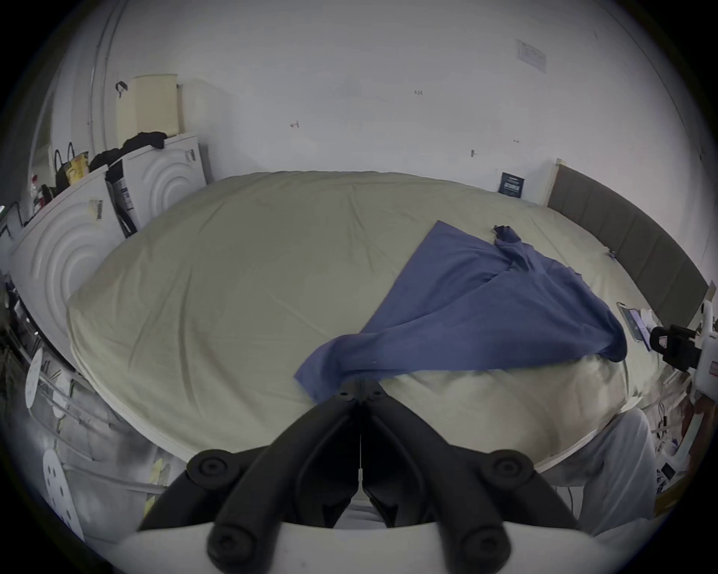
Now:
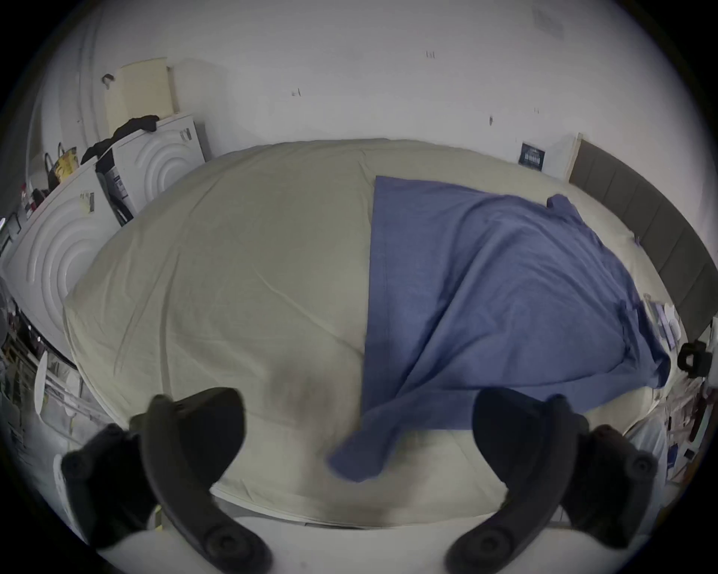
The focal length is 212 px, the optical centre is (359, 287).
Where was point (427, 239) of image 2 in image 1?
[404, 265]
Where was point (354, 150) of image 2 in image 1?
[346, 183]
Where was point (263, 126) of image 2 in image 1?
[263, 154]
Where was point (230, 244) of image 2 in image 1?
[239, 264]
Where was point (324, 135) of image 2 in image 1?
[319, 166]
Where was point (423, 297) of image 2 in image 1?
[398, 310]
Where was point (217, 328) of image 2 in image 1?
[231, 331]
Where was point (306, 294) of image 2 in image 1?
[306, 306]
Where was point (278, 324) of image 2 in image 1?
[284, 328]
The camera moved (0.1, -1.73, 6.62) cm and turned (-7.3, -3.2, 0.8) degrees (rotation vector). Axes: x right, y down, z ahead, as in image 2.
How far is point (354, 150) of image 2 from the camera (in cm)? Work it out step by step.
In image 1: (346, 183)
Lens distortion: too large to triangulate
Depth by eye ≈ 63.8 cm
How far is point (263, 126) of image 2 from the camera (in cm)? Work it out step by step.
In image 1: (263, 154)
Lens distortion: too large to triangulate
Depth by eye ≈ 86.6 cm
